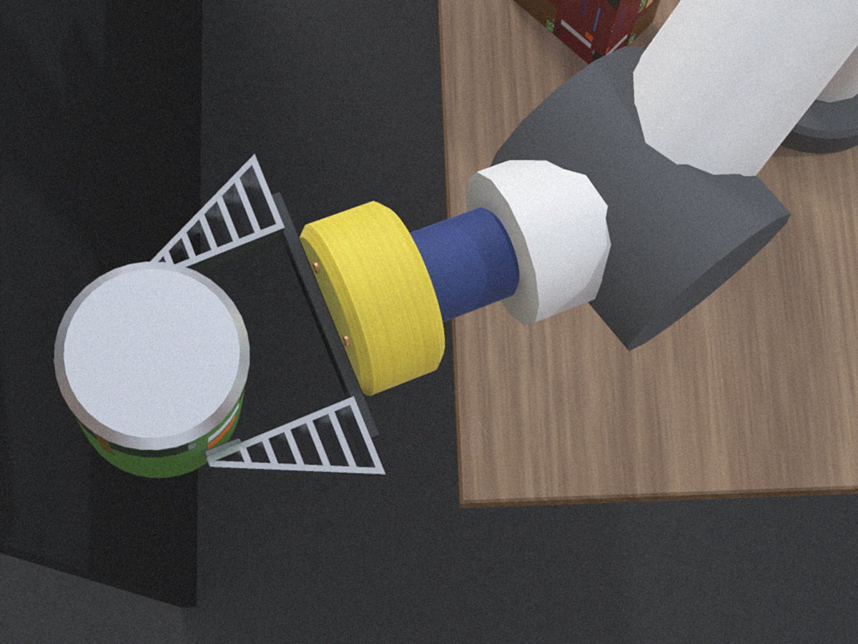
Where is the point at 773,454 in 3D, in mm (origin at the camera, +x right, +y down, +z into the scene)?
(234, 90, 889)

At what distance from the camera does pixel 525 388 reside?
90.1cm

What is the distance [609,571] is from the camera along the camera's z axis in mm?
1713

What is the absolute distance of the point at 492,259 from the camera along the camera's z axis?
569 millimetres

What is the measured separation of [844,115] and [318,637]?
1.04 meters

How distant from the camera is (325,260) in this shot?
543 millimetres

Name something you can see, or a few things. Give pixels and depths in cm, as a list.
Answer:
- can (153, 367): 50.0 cm

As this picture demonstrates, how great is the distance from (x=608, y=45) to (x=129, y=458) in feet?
1.73

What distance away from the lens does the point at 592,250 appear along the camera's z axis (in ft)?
1.86

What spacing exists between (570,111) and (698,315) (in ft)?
1.24

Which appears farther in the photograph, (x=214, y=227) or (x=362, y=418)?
(x=214, y=227)

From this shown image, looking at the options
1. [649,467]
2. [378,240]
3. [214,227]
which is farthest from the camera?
[214,227]

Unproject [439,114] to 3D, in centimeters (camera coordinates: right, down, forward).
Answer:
(1.5, -29.8, 188.5)

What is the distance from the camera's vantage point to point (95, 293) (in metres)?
0.50

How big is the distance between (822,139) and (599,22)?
6.99 inches

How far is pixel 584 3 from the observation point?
899 mm

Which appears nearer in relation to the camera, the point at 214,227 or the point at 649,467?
the point at 649,467

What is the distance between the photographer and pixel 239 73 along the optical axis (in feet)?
6.24
